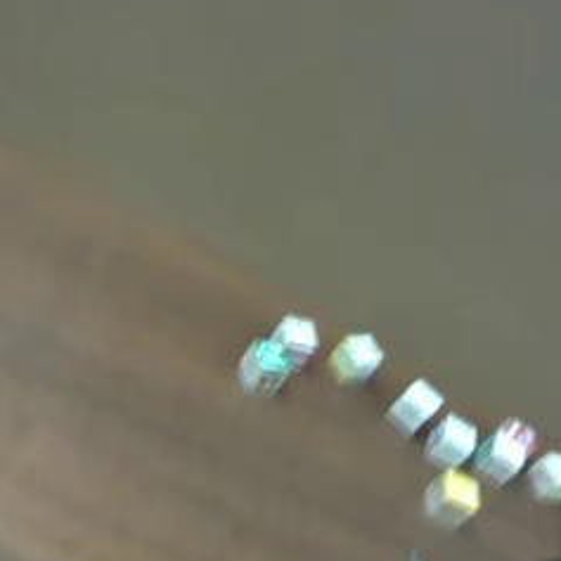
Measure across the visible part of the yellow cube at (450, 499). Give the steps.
Real span ~ 4.7 cm
Opposite edges: (431, 519), (472, 479)
Span in pixels = sqrt((472 - 431)**2 + (519 - 479)**2) = 57 px
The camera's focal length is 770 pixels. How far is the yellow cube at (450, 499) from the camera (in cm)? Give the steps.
Distance = focal length * real span / span in pixels = 770 * 4.7 / 57 = 63.5 cm
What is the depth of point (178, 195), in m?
0.74
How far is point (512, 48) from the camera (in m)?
0.58
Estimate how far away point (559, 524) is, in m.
0.69
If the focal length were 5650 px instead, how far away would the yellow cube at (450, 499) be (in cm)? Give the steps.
Distance = focal length * real span / span in pixels = 5650 * 4.7 / 57 = 465.9 cm
